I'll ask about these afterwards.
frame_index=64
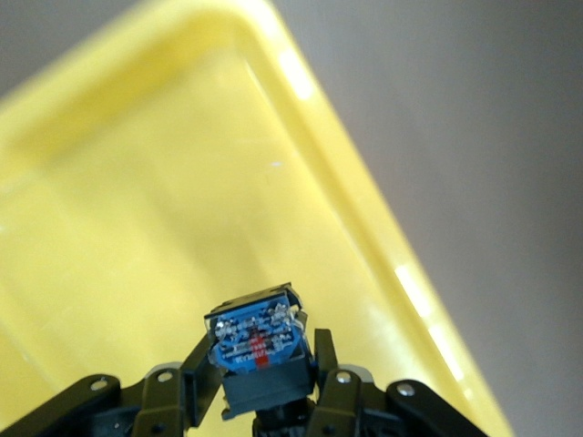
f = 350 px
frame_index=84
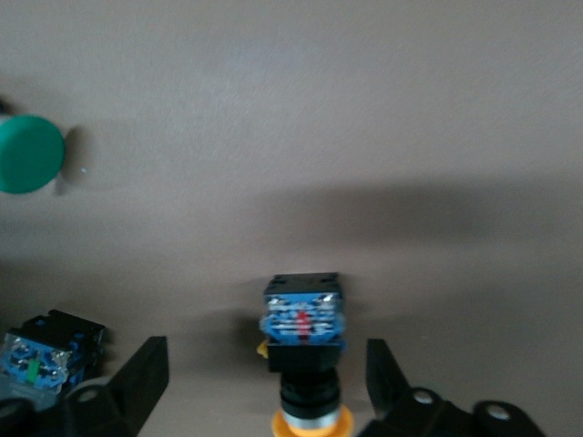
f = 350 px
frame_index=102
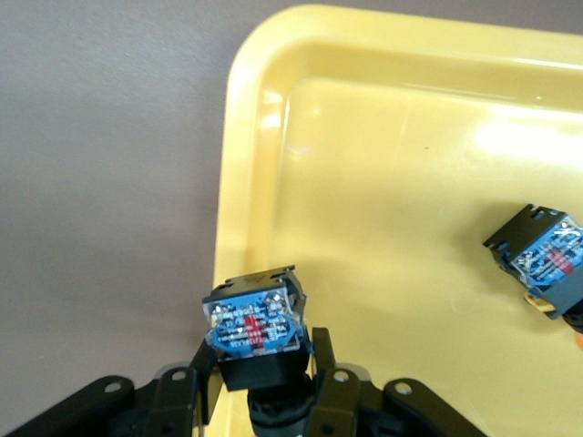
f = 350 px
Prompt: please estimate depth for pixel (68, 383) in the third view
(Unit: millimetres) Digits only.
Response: 228

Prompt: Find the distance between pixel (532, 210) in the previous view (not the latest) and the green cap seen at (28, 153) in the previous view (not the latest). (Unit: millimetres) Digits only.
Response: 231

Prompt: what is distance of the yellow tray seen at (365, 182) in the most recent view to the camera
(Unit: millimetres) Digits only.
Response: 192

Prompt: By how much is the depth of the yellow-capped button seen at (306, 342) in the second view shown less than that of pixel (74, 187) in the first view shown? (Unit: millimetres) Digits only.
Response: 50

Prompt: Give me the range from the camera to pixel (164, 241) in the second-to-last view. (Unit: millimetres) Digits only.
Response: 182

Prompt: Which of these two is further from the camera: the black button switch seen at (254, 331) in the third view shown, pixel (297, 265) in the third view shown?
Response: pixel (297, 265) in the third view shown

